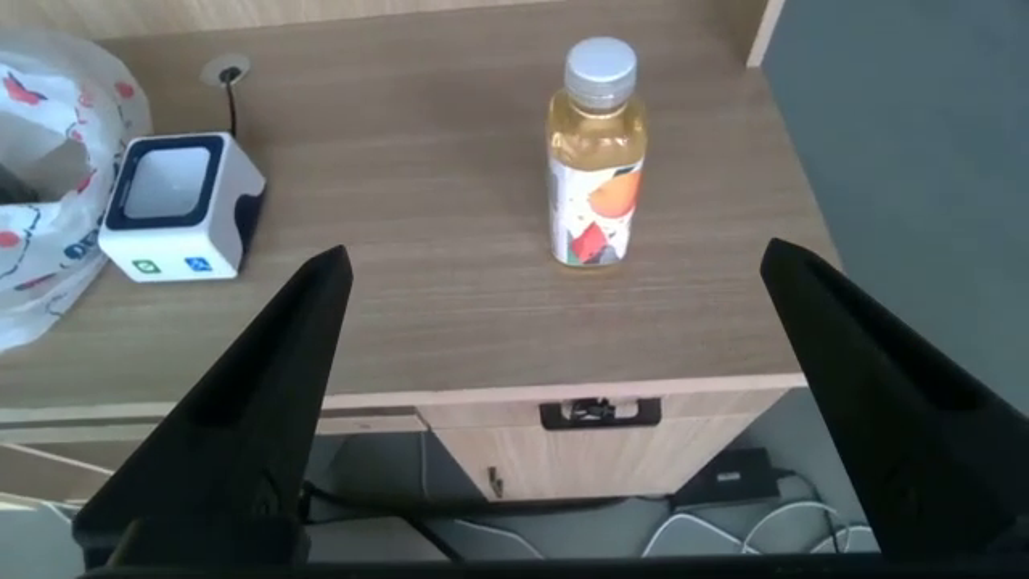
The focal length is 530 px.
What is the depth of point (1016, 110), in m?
1.54
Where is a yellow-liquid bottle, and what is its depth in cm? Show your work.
Location: (598, 114)
Opposite edges: (551, 153), (646, 149)
Size in the image = √((646 − 551)² + (153 − 149)²) = 95 px
Real size ≈ 5.9 cm
Depth = focal length × real size / size in the image = 530 × 5.9 / 95 = 32.9 cm
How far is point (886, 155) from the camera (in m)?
1.46
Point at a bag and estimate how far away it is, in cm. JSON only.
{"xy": [73, 98], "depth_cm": 44.0}
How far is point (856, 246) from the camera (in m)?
1.29
